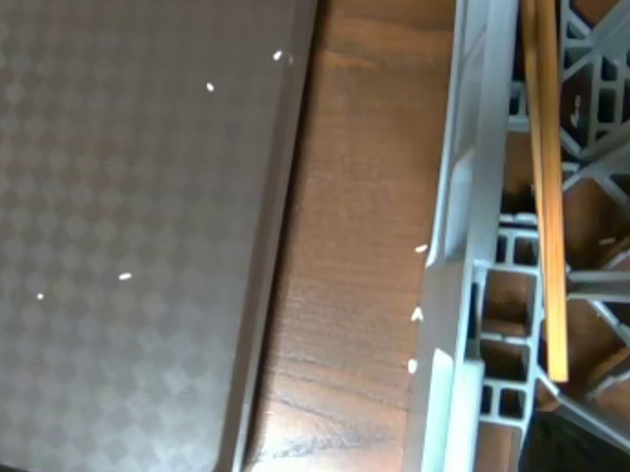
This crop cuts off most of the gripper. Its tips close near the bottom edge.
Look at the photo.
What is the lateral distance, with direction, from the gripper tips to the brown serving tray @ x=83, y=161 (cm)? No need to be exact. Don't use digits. nine centimetres left
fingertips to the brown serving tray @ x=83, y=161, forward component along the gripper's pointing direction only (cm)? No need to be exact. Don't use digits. twenty-five centimetres
